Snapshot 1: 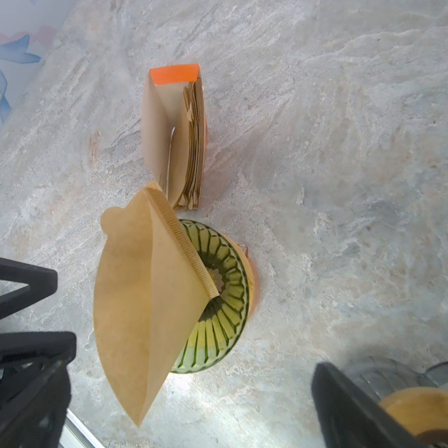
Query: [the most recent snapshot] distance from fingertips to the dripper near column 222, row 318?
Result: 12 centimetres.
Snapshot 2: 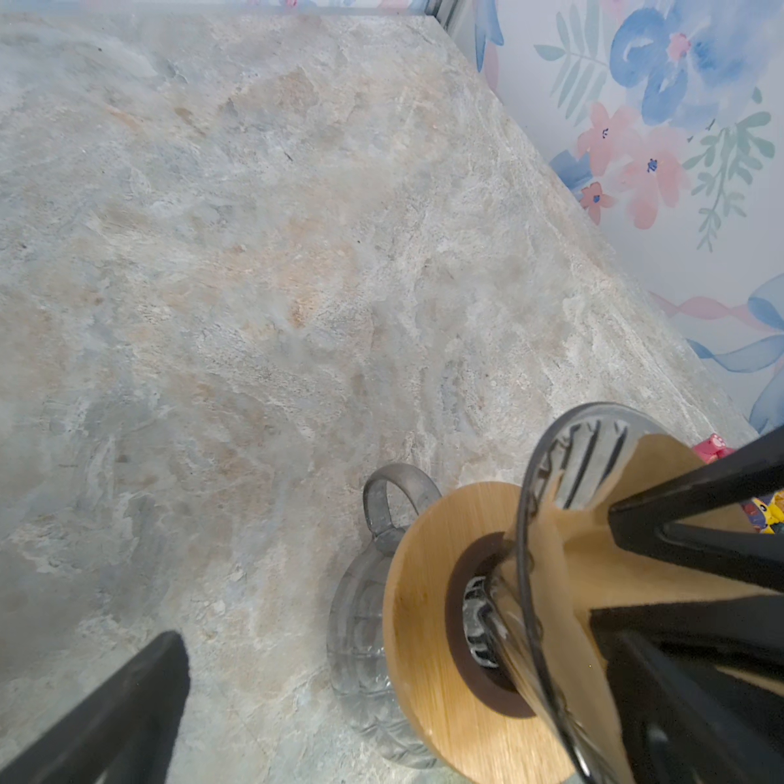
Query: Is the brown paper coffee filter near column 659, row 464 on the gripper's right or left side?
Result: Right.
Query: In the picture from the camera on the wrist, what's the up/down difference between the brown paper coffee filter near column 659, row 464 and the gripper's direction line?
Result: 1 centimetre up.
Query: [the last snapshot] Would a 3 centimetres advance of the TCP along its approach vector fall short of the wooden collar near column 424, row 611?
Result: Yes.
